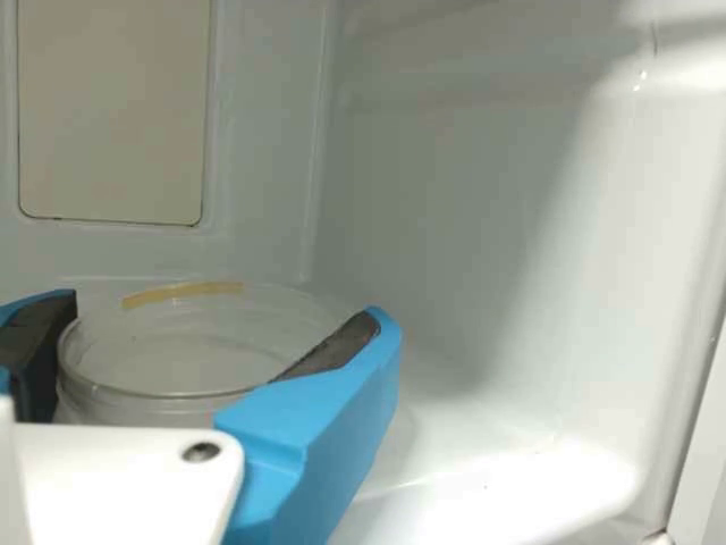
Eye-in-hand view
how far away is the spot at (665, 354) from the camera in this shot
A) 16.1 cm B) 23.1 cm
A) 16.1 cm
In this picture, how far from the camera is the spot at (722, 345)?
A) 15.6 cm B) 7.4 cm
A) 15.6 cm
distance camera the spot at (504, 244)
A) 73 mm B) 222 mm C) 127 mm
B) 222 mm
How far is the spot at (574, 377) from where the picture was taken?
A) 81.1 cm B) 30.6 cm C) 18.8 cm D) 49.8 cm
C) 18.8 cm
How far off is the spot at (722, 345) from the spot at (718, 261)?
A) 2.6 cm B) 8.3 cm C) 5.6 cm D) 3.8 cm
A) 2.6 cm
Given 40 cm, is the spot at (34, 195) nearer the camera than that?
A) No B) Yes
B) Yes
